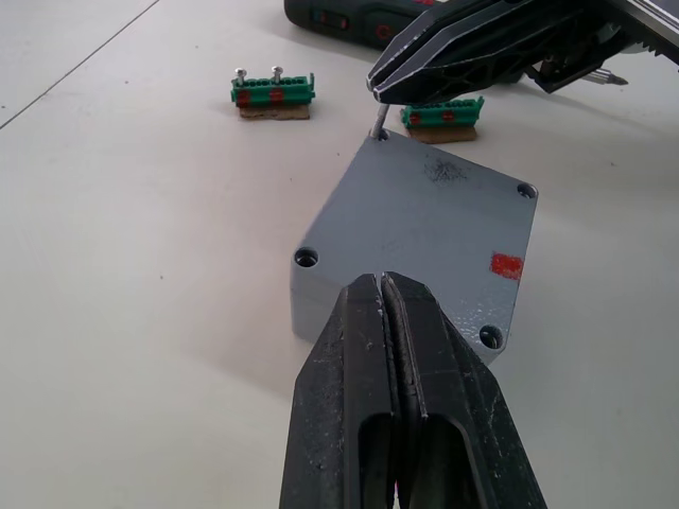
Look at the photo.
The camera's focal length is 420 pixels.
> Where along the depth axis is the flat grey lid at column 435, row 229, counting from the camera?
5.8 inches
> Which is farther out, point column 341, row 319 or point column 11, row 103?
Point column 11, row 103
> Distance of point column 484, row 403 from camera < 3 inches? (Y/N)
Y
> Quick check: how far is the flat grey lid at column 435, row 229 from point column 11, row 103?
9.8 inches
